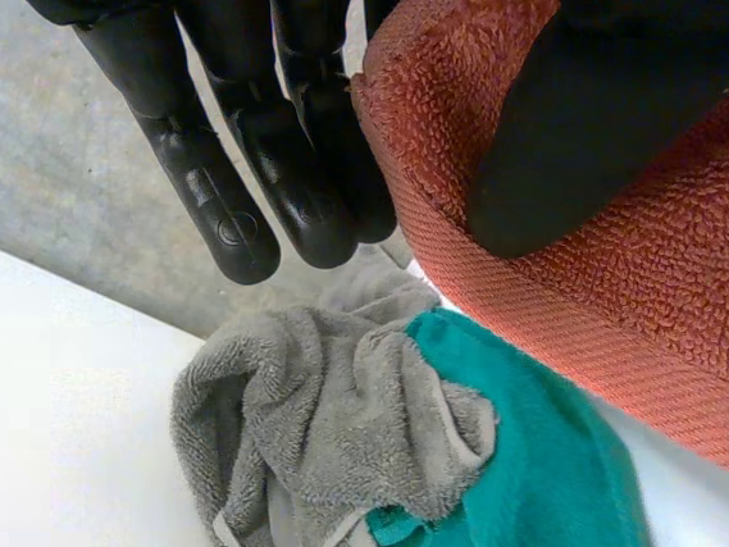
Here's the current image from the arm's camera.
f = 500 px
How far does pixel [524, 395] lie from the point of view of this shot?
=> Around 22.7 centimeters.
please estimate depth for pixel [518, 351]
=> Around 25.9 centimeters.
Camera-wise, pixel [19, 481] or pixel [577, 411], which is closer?
=> Pixel [577, 411].
Pixel [19, 481] from pixel [577, 411], distance?
=> Around 33.0 centimeters.
Need depth of pixel [63, 231] from the camera.
=> Around 54.0 centimeters.
Less than 90 centimeters from the camera: is that where pixel [130, 336] is? Answer yes or no.
=> Yes.
How far away does pixel [51, 279] sit from the point where this was shot?
=> Around 52.7 centimeters.
Measure pixel [518, 351] to pixel [524, 395], straight line.
=> Around 3.5 centimeters.
